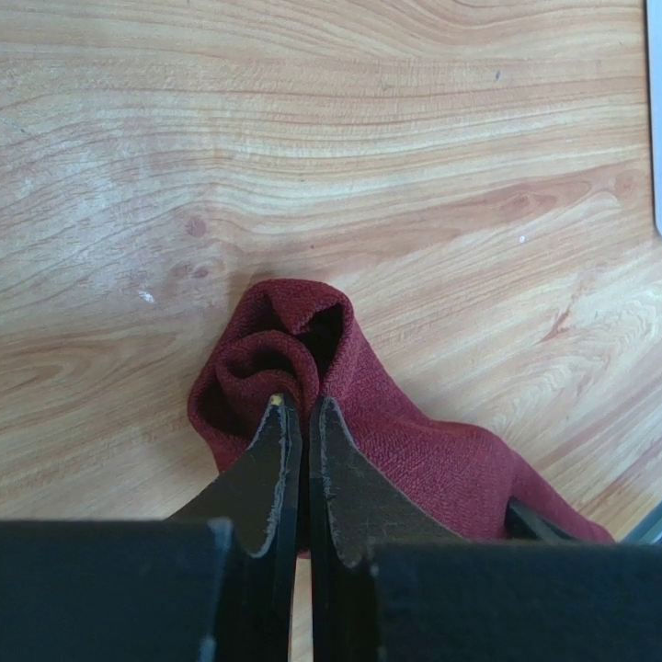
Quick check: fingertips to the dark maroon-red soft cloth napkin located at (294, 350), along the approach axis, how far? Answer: 11 millimetres.
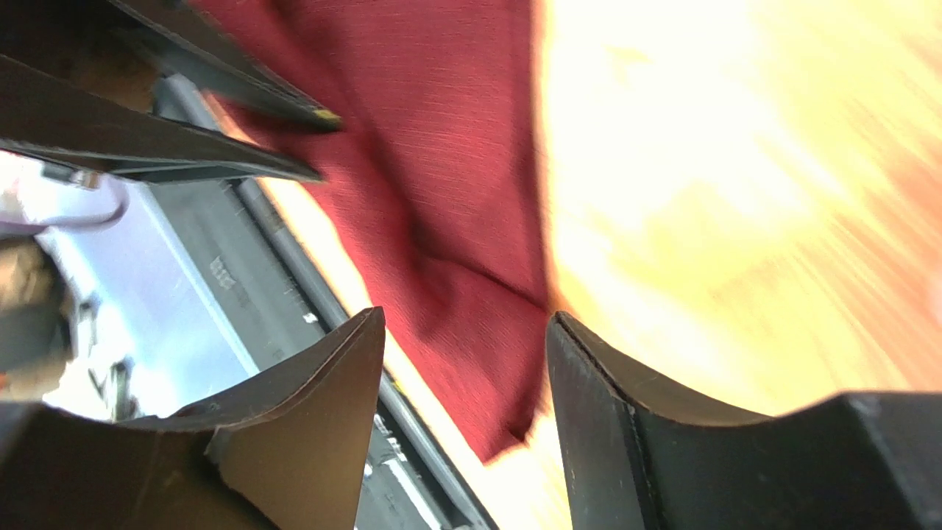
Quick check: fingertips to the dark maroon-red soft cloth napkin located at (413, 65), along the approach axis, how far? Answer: 102 millimetres.
